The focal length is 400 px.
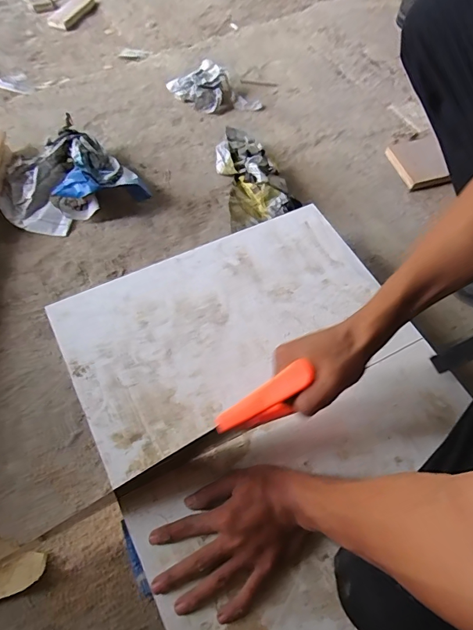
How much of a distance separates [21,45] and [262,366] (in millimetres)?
1058

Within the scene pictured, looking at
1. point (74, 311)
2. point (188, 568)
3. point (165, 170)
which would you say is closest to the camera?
point (188, 568)

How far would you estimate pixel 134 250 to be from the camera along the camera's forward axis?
702 mm

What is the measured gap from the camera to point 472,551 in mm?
177

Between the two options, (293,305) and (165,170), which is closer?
(293,305)

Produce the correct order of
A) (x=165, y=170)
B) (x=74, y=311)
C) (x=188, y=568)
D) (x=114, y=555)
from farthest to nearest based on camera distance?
(x=165, y=170) > (x=74, y=311) > (x=114, y=555) > (x=188, y=568)

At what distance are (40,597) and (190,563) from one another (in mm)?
209

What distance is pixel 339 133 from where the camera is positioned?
2.876 ft

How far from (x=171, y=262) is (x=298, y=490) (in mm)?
357

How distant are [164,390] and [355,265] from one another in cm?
32.9

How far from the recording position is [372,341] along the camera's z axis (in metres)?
0.353

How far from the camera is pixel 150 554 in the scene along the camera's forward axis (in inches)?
15.51

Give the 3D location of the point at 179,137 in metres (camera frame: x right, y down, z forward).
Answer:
(-0.115, -0.364, 0.853)

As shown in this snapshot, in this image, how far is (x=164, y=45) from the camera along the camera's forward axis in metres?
1.061

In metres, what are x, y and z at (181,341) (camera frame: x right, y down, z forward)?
(-0.070, 0.035, 0.521)

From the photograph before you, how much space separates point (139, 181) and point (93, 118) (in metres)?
0.260

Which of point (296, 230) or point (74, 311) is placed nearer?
point (74, 311)

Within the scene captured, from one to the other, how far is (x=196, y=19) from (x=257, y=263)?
95.9 cm

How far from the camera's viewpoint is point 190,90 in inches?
34.54

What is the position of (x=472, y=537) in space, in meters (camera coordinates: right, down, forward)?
(0.114, 0.108, 0.180)

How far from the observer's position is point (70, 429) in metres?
0.546

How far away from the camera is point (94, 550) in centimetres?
47.4

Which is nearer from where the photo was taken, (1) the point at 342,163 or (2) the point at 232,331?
(2) the point at 232,331
